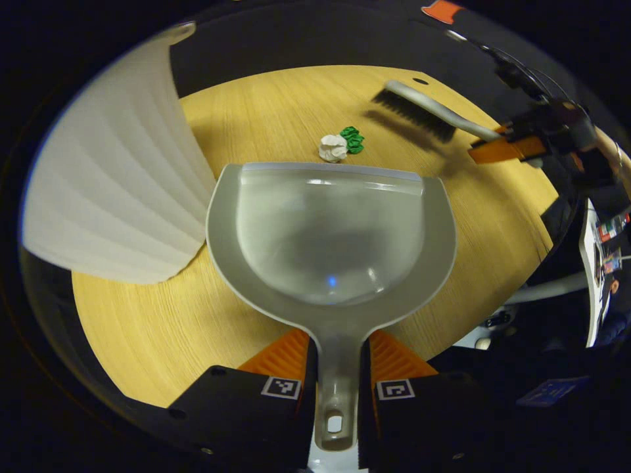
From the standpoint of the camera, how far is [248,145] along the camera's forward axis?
24.1 centimetres

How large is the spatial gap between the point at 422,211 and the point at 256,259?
148 millimetres

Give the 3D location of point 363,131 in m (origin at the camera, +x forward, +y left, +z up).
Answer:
(0.261, -0.066, 0.173)

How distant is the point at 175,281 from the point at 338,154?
23.2 centimetres

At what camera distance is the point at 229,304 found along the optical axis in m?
0.175

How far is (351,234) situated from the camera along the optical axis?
0.546ft

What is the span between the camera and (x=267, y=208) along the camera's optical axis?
170mm

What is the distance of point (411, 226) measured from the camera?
0.166 meters

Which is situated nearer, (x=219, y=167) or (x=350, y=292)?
(x=350, y=292)

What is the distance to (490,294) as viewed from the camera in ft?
0.574

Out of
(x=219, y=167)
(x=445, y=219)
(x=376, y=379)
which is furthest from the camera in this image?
(x=219, y=167)

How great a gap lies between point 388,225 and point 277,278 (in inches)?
4.01

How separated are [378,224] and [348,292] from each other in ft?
0.222

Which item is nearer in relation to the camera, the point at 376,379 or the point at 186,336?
the point at 376,379

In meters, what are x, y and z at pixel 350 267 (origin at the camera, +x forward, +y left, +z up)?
(0.160, -0.027, -0.027)

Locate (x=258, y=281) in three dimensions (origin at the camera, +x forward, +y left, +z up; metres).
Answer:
(0.149, 0.043, -0.038)

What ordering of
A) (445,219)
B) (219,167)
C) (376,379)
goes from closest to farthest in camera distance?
1. (376,379)
2. (445,219)
3. (219,167)

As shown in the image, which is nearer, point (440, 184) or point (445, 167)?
point (440, 184)

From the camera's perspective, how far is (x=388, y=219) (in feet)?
0.551

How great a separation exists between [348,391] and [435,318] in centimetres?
13.0

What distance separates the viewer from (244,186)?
173mm

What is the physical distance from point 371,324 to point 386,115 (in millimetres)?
349

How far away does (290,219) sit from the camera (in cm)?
16.8
